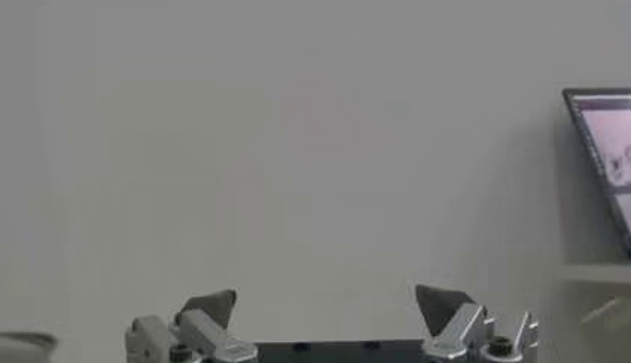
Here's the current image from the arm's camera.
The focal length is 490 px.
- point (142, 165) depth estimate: 59.8cm
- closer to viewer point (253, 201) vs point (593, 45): point (253, 201)
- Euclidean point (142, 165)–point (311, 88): 24.2cm
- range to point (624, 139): 67.5cm
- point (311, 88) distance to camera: 66.5cm
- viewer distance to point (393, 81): 68.9cm
